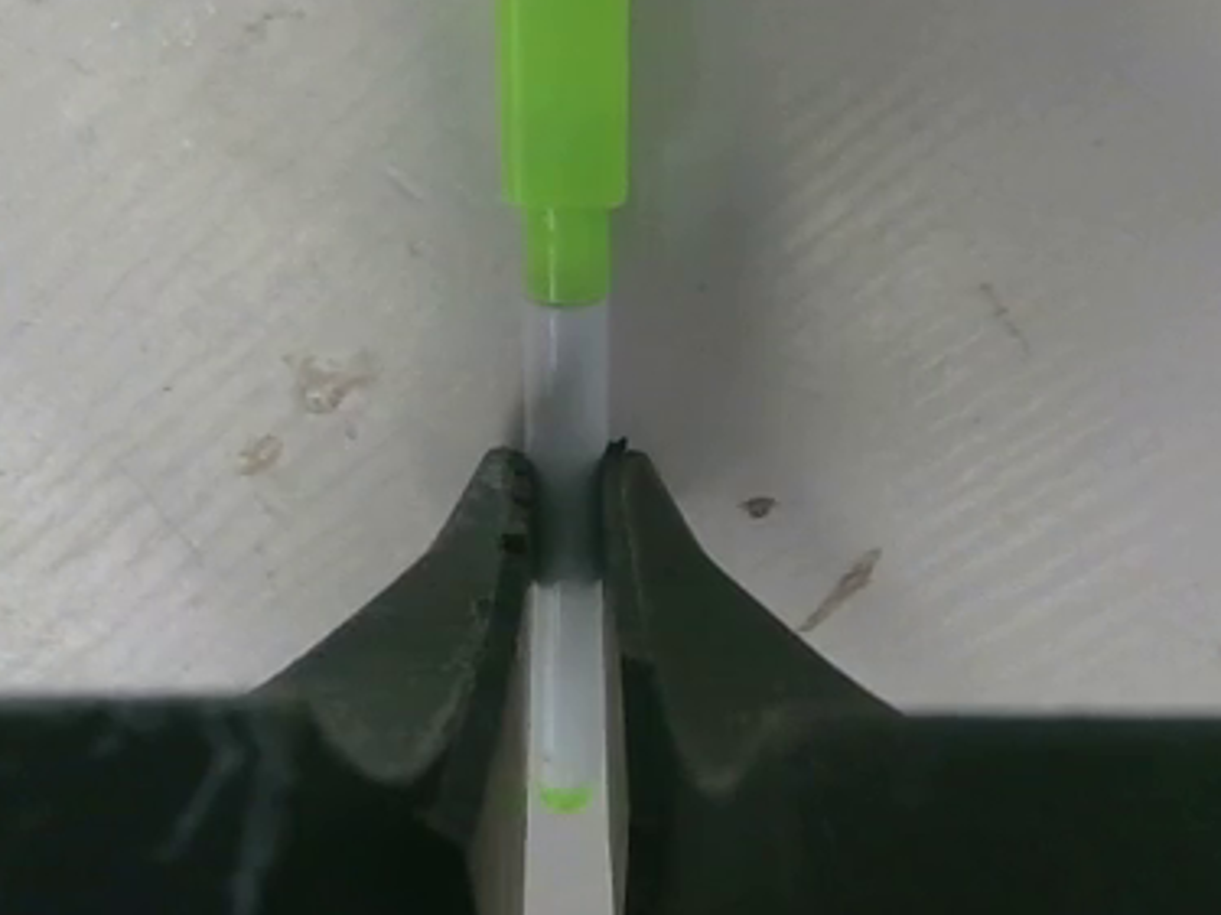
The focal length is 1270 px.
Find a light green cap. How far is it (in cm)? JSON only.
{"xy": [561, 8], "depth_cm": 11.7}
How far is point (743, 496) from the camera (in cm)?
15.3
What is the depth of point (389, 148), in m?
0.136
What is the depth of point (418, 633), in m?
0.091
